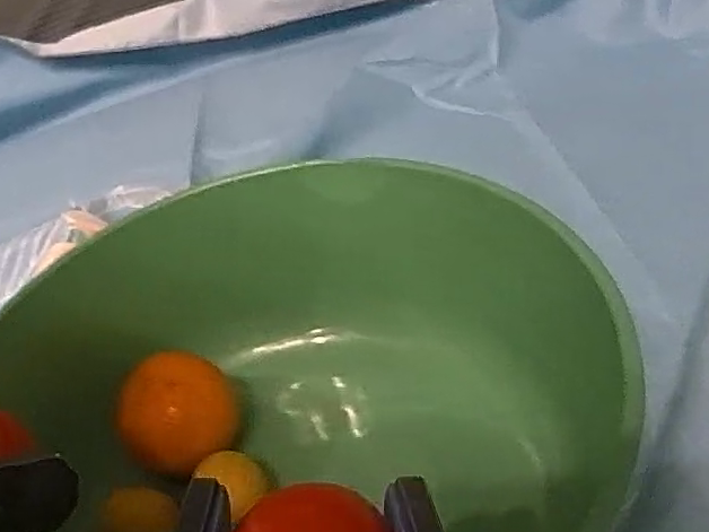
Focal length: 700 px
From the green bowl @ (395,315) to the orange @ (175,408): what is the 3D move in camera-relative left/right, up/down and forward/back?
Left by 78 mm, down by 32 mm and back by 25 mm.

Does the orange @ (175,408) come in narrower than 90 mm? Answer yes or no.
Yes.

